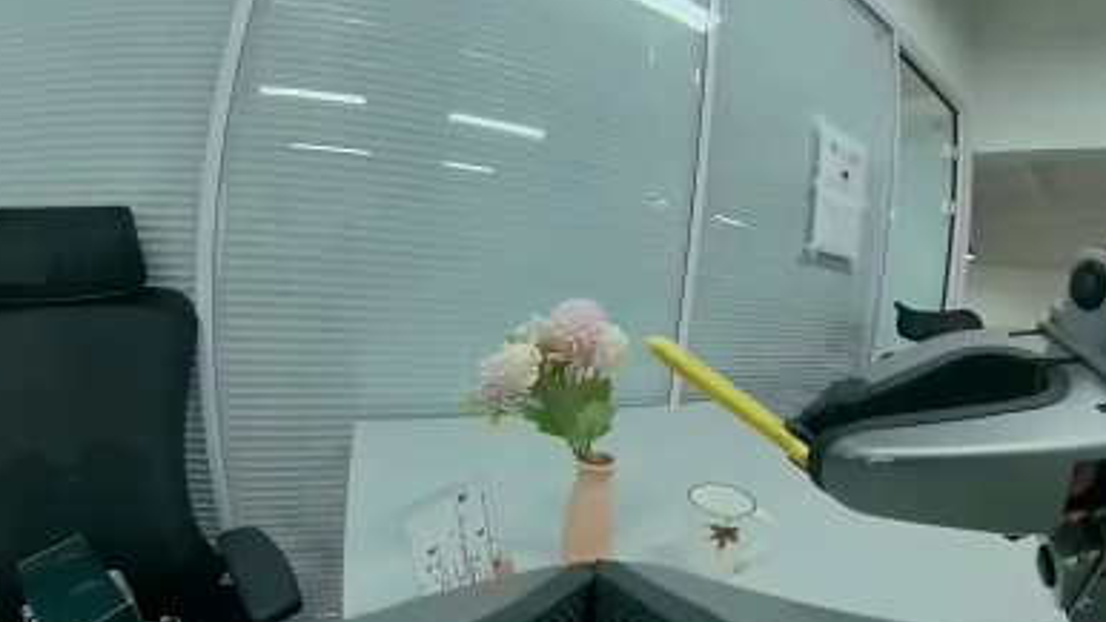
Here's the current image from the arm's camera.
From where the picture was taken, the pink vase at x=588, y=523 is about 18.2 inches away.
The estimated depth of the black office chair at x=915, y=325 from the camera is 51.8 inches.
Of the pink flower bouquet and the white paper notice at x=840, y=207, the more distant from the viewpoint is the white paper notice.
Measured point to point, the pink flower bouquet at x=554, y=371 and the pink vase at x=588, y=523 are 7.2 inches apart.
